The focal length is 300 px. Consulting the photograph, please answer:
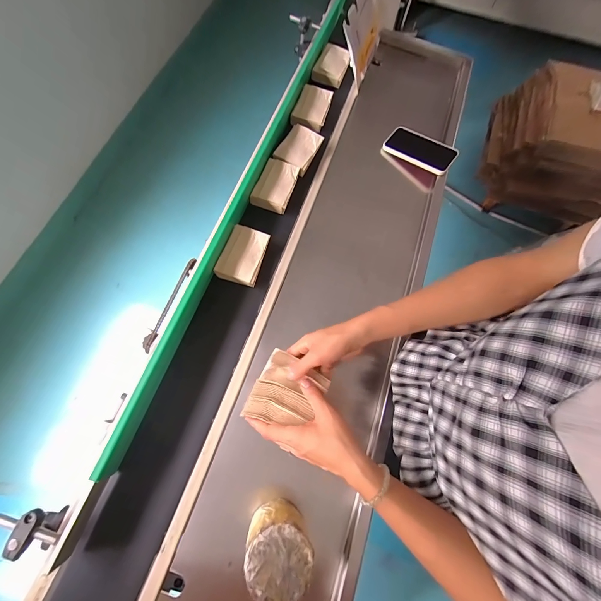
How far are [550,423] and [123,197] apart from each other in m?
1.766

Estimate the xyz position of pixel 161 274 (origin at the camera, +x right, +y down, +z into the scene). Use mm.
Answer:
(-810, -151, 1706)

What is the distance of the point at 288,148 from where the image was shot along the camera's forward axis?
2.048 feet

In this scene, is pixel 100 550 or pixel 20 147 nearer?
pixel 100 550

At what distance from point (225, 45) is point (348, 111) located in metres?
0.712

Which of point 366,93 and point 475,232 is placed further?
point 475,232

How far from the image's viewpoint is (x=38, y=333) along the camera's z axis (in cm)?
141.4

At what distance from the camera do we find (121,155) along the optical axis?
1.336 metres

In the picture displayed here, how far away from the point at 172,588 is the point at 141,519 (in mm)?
99

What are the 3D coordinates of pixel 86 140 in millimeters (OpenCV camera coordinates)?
(-881, -656, 1196)

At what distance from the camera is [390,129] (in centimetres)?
115.1

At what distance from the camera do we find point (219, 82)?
4.095 ft

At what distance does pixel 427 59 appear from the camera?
89.9 centimetres

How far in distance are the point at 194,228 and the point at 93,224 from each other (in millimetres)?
499

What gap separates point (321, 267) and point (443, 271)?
101.6 centimetres

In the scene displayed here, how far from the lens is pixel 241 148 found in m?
1.611

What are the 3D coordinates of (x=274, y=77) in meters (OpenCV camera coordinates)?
(-0.112, -0.954, 1.261)

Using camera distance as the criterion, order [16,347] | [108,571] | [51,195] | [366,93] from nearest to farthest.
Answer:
[108,571], [366,93], [51,195], [16,347]

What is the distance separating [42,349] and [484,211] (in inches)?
100.80

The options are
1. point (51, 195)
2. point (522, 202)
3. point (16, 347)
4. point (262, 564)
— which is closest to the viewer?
point (262, 564)

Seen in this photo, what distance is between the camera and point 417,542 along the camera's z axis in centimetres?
32.3

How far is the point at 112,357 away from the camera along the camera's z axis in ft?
4.881

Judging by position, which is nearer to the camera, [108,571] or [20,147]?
[108,571]
